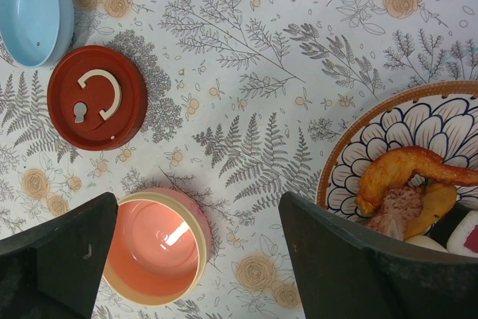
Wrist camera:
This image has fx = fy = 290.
**To close up the packing gap between the gripper and the red-brown lid, which direction should the red-brown lid be pushed, as seen from the camera, right or left?**
Right

**Suppose a half-photo thumbnail must exclude the red-brown lid. Which half, right or left, should it show?**
Right

**If every pixel's y were replaced by height minus y, which side would the patterned dish located at <425, 117> land on, right or left?**
Right

